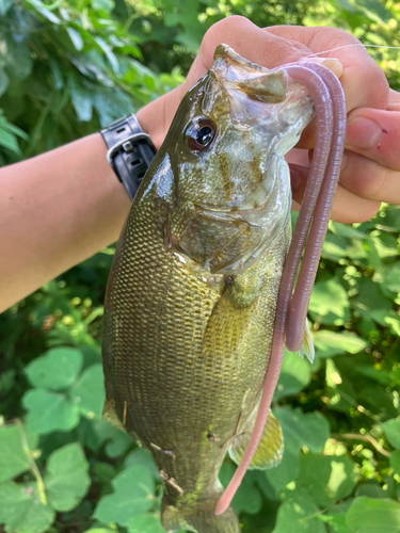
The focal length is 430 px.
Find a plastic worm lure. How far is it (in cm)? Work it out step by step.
Position in the image: (302, 239)
Edge pixels: (219, 514), (334, 76)
Apparent span = √((334 - 219)² + (514 - 76)²) = 453 px
Real span ≈ 16.8 cm
Distance = focal length · real span / apparent span = 430 · 16.8 / 453 = 15.9 cm
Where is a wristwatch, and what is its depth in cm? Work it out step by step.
Position in the image: (128, 151)
Edge pixels: (122, 118), (133, 197)
Apparent span = √((133 - 122)² + (197 - 118)²) = 80 px
Real span ≈ 4.9 cm
Distance = focal length · real span / apparent span = 430 · 4.9 / 80 = 26.3 cm
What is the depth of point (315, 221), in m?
0.16
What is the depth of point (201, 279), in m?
0.18
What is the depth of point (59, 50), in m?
0.38
